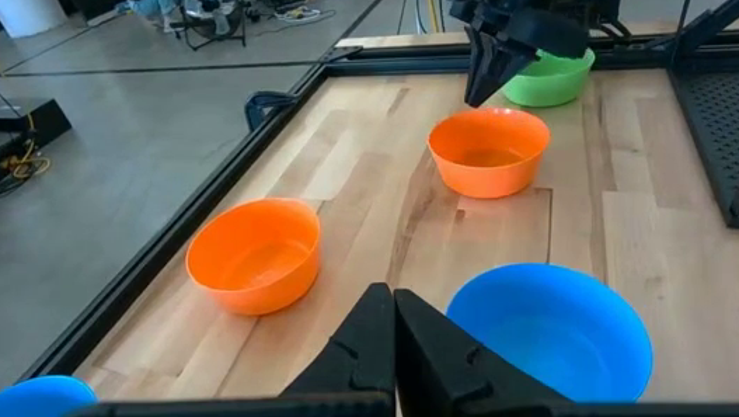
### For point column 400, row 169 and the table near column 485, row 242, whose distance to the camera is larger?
Given point column 400, row 169 and the table near column 485, row 242, the farther one from the lens is point column 400, row 169.

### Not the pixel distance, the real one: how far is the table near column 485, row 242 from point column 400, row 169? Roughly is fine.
As the crow flies, the table near column 485, row 242 to point column 400, row 169 is 15 cm.

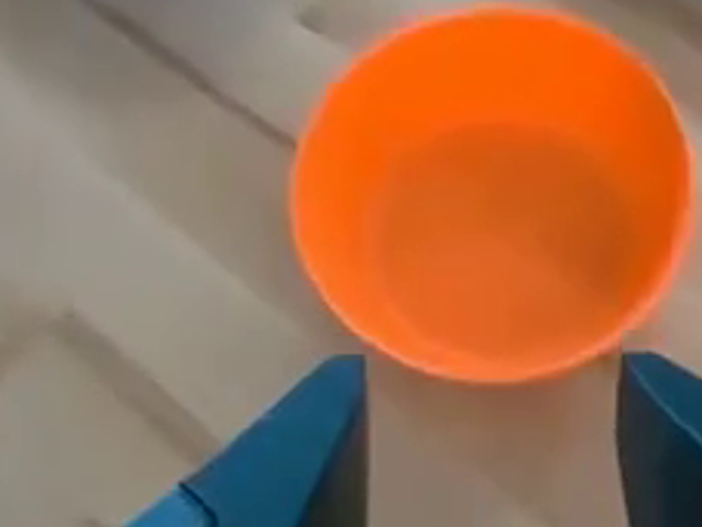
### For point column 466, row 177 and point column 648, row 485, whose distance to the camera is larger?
Given point column 466, row 177 and point column 648, row 485, the farther one from the lens is point column 466, row 177.

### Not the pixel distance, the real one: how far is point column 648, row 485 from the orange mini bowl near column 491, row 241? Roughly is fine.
As the crow flies, point column 648, row 485 to the orange mini bowl near column 491, row 241 is 24 cm.

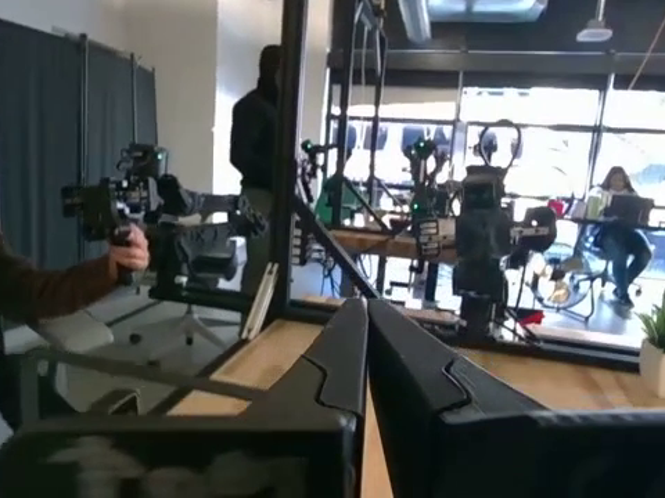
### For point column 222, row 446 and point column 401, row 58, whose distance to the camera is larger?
Given point column 222, row 446 and point column 401, row 58, the farther one from the lens is point column 401, row 58.

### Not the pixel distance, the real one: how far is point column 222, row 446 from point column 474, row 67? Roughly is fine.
As the crow flies, point column 222, row 446 to point column 474, row 67 is 499 cm.

